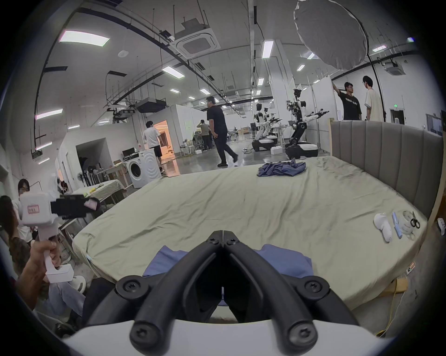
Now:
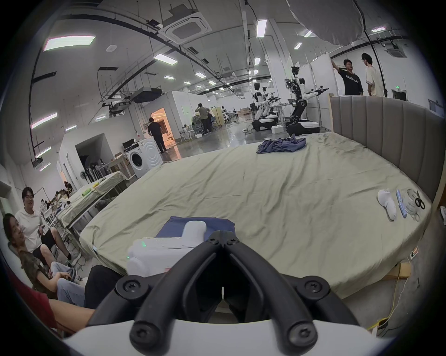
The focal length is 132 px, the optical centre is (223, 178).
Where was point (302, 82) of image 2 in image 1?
[304, 105]
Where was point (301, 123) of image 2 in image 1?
[300, 145]
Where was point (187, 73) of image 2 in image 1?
[192, 89]
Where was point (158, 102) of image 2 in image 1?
[161, 114]
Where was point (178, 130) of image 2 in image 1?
[178, 144]
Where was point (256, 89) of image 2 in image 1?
[258, 109]
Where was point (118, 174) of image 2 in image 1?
[116, 183]
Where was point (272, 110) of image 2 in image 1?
[272, 131]
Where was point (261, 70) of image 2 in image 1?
[264, 91]
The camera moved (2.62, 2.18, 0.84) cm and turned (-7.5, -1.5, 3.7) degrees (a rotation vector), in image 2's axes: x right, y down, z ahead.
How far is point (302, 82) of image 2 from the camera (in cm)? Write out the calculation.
In image 1: (304, 105)
Lens distortion: too large to triangulate
Estimated depth ≈ 169.4 cm
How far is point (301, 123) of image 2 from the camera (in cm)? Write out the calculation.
In image 1: (300, 145)
Lens distortion: too large to triangulate
Estimated depth ≈ 216.0 cm
